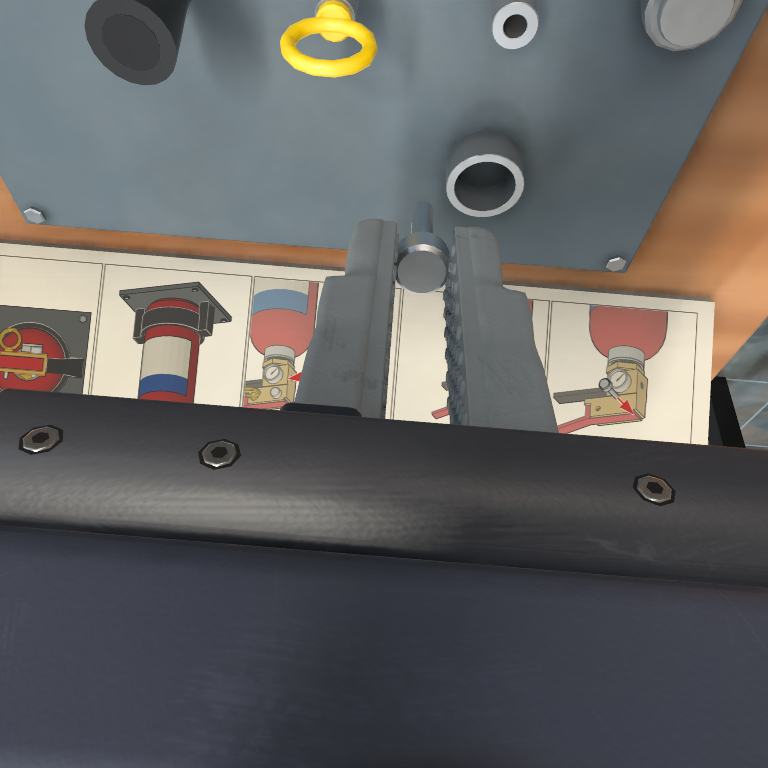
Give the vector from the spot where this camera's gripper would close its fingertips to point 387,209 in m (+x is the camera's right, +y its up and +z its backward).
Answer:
(-0.008, 0.051, -0.139)

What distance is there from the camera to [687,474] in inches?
2.95

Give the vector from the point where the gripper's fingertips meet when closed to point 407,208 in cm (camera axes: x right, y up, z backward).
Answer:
(0.1, 5.1, -13.7)

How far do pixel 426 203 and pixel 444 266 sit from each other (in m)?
0.035

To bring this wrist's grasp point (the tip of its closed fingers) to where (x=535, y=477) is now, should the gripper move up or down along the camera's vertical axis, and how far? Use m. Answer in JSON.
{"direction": "down", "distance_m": 0.043}

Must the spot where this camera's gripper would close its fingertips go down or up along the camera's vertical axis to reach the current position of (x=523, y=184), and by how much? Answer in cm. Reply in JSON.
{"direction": "up", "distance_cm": 5.1}

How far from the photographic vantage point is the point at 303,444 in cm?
7.5

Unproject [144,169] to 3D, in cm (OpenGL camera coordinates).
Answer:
(-11.0, 9.8, -28.9)

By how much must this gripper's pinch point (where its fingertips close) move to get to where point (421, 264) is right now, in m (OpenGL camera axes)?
(0.000, -0.003, 0.007)

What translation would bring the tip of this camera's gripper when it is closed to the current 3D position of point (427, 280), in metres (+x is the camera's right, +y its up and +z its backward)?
(0.001, -0.006, 0.004)

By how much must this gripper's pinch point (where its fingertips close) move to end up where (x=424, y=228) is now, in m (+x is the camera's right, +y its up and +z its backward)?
(0.001, 0.009, -0.007)

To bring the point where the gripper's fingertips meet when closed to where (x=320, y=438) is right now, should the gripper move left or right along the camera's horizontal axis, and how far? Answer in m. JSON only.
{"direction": "left", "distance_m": 0.017}

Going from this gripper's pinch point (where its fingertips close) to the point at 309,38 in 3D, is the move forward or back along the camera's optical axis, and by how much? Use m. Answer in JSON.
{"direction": "forward", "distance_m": 0.073}

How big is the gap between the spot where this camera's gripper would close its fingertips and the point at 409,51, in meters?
0.119

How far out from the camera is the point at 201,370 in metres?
0.336

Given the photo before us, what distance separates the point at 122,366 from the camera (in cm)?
33.5

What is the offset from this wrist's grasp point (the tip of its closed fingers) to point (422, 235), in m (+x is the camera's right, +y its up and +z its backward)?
(0.000, 0.005, 0.006)

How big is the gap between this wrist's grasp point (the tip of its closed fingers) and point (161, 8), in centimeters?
10.2
